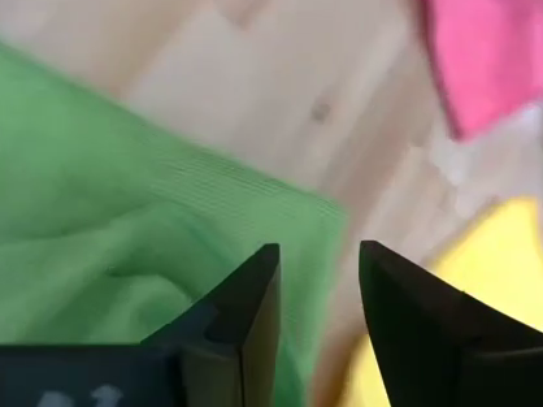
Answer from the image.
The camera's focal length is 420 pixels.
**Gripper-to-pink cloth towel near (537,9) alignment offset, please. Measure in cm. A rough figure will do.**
right by 16 and up by 7

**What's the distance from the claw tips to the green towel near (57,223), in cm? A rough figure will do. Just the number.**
9

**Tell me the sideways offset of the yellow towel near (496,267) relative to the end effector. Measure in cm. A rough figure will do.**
right by 13

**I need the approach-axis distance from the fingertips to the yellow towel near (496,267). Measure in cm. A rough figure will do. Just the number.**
14

